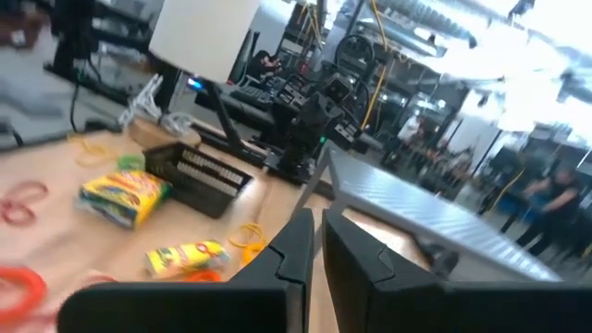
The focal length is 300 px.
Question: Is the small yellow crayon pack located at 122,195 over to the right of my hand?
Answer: Nope

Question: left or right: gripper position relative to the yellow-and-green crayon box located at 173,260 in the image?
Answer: Right

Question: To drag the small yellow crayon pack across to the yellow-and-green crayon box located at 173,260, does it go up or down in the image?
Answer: Down

